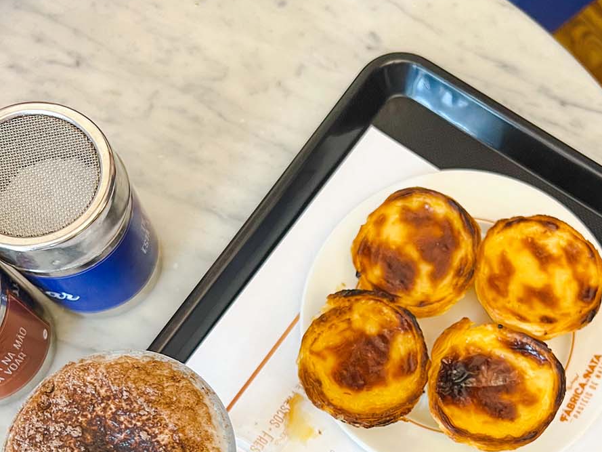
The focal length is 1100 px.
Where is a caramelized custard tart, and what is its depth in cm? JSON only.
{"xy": [493, 385], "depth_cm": 53.5}
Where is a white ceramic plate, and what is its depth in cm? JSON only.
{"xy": [570, 350], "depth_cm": 58.1}
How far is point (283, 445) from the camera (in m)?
0.578
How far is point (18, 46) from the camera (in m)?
0.618
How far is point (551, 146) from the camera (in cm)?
61.2
